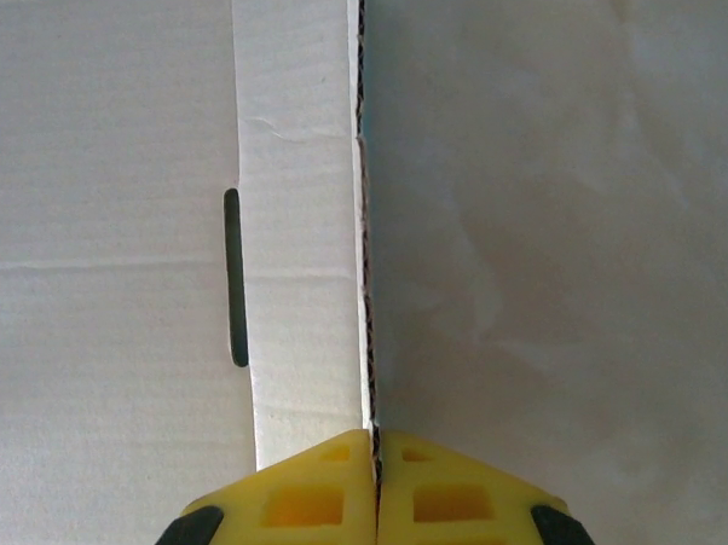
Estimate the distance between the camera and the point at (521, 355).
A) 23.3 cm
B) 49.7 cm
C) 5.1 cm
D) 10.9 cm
D
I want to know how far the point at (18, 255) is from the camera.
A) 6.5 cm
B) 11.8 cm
B
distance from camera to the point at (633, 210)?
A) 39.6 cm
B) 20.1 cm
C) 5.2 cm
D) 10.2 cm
D
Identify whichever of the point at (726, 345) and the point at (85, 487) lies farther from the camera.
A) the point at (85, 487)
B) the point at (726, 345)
A
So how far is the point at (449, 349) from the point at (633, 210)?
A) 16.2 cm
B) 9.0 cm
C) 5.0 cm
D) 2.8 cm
C
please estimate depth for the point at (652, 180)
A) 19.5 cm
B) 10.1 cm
B
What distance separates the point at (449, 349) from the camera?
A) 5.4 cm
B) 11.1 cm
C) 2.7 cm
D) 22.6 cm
B
